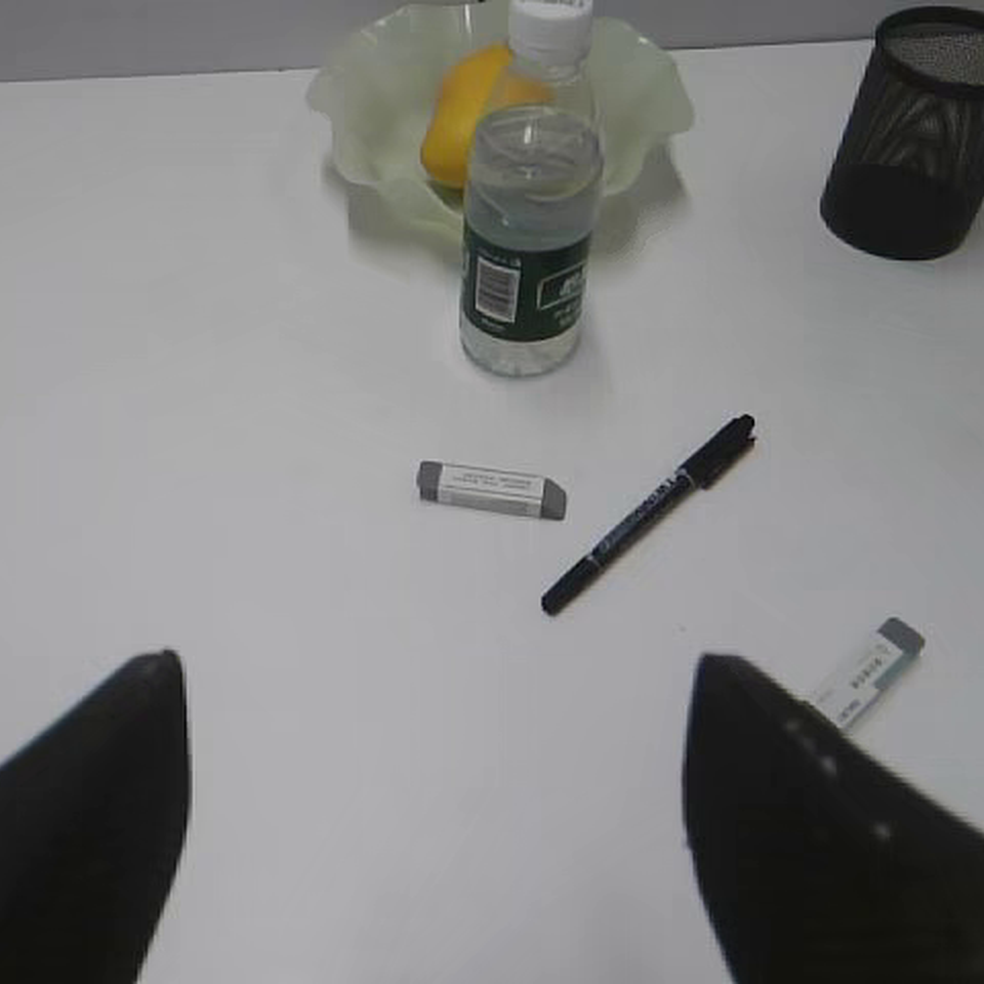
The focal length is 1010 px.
How far to go forward till I'm level with the eraser at (513,493) in m? Tell me briefly. -> Something like 0.299 m.
Quick one: is the black pen leftward of the tool tip? -> no
Determine if the bottle is positioned left of the end effector. -> no
